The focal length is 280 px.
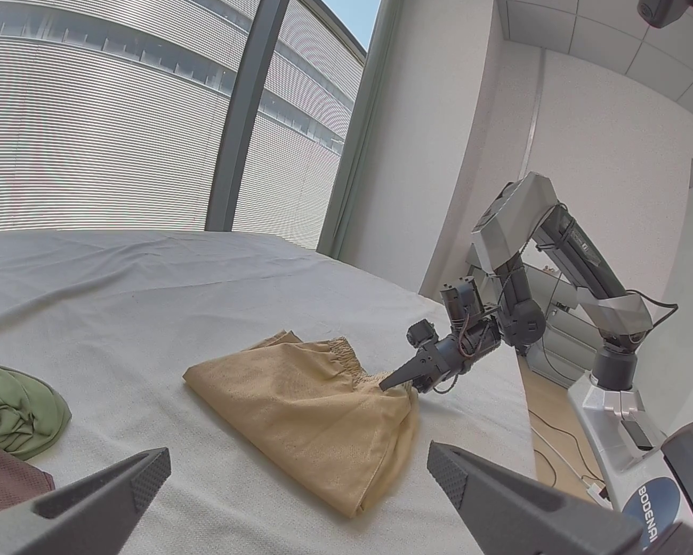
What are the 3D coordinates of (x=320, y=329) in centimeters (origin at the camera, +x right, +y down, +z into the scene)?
(-5.4, 10.8, 56.8)

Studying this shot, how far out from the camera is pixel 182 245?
2.954ft

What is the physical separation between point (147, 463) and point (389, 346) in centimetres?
56.9

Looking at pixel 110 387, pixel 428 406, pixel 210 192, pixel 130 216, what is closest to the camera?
pixel 110 387

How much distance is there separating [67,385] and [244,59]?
1.725 m

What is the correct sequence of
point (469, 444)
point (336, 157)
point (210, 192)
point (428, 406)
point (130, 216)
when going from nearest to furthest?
point (469, 444), point (428, 406), point (130, 216), point (210, 192), point (336, 157)

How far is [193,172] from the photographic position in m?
1.267

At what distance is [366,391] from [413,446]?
0.099 m

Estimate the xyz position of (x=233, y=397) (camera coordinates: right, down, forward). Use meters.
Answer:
(-0.119, 0.129, 0.262)

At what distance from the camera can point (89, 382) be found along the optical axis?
21.5 centimetres

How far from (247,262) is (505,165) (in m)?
2.585

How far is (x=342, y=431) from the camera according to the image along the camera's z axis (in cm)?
26.4

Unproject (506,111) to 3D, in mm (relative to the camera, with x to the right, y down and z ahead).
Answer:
(1577, -1598, 2337)

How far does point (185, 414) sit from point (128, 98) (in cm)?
131.1

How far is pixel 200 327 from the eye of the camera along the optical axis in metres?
0.420

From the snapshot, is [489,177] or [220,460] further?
[489,177]

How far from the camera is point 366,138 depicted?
2.105 m

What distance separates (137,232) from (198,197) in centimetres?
51.3

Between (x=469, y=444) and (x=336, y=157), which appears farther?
(x=336, y=157)

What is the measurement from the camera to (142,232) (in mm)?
916

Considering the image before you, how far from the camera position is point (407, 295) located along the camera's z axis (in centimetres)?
117.6

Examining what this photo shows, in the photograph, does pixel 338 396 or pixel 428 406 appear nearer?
pixel 338 396

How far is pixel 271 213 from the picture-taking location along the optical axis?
69.36 inches
